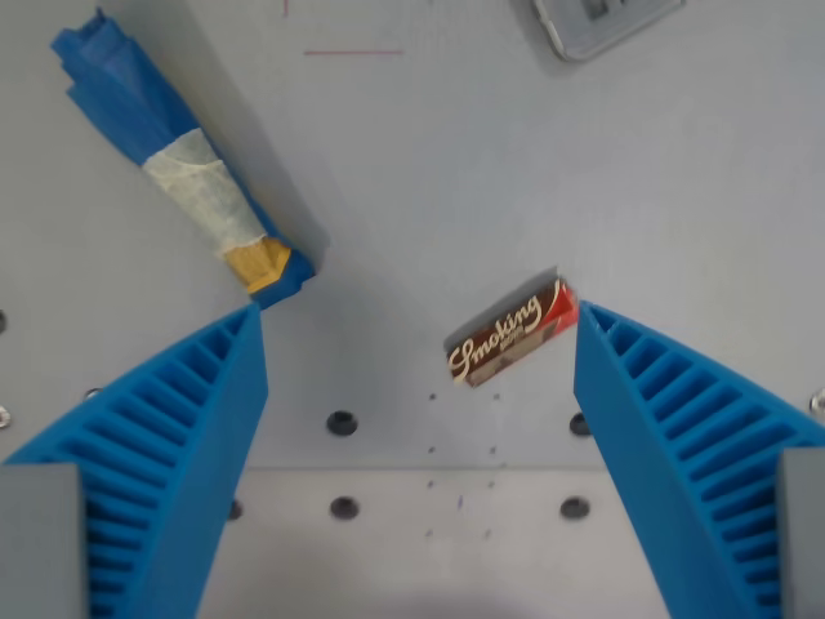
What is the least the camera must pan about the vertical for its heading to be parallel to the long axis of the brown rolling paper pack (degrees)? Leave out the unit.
53

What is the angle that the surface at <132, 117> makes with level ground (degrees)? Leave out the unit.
4

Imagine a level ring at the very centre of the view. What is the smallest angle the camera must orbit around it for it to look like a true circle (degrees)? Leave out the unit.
25

